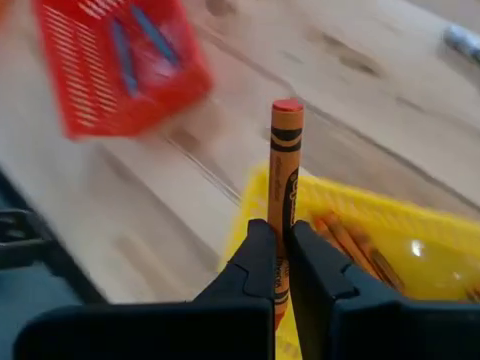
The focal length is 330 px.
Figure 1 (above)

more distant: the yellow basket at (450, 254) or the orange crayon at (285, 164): The yellow basket.
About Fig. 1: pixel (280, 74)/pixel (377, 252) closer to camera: Pixel (377, 252).
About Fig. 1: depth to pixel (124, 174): 285 mm.
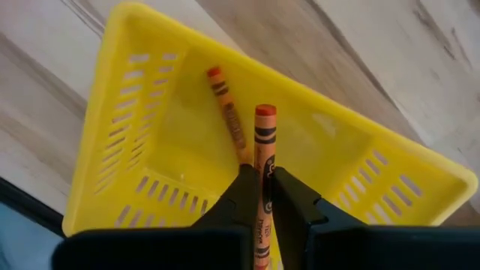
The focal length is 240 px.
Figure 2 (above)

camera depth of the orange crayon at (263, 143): 95 mm.
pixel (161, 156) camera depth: 162 mm.
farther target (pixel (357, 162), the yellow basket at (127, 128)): Pixel (357, 162).
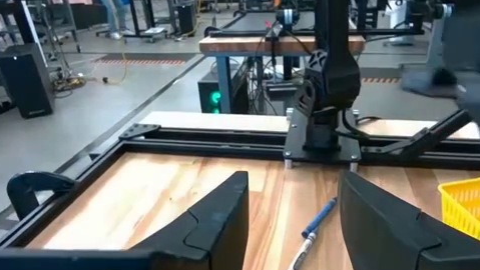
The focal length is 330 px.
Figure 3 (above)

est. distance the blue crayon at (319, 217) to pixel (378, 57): 4295 mm.
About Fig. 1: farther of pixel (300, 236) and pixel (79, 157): Pixel (79, 157).
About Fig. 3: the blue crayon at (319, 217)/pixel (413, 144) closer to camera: The blue crayon at (319, 217).
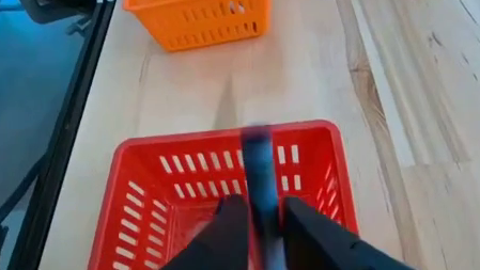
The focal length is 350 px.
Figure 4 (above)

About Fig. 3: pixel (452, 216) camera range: 359 mm.
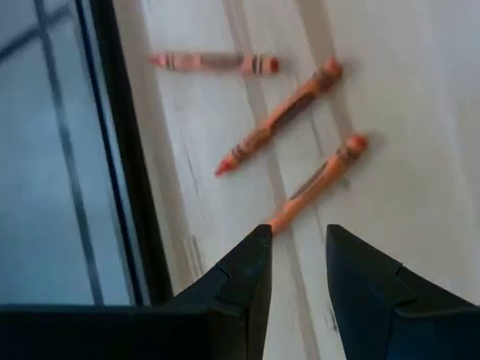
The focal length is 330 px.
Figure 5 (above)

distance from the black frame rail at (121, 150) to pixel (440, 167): 187 mm.
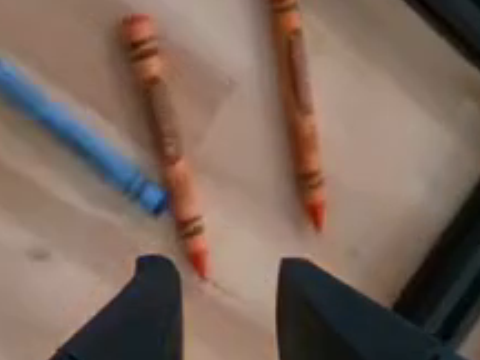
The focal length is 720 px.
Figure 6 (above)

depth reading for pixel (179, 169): 235 mm.
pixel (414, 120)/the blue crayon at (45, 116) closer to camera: The blue crayon at (45, 116).
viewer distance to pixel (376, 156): 267 mm.
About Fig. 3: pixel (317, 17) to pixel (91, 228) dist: 433 mm.
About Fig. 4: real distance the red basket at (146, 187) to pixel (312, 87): 139 mm.
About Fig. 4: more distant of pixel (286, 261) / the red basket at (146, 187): The red basket at (146, 187).
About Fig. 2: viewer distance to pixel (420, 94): 143 mm.
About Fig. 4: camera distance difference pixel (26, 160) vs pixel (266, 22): 1097 mm.
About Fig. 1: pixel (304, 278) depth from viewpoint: 77 mm.
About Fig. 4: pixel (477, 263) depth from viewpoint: 173 mm.
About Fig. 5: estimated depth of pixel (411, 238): 147 mm.
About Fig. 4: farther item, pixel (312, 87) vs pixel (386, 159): Pixel (312, 87).
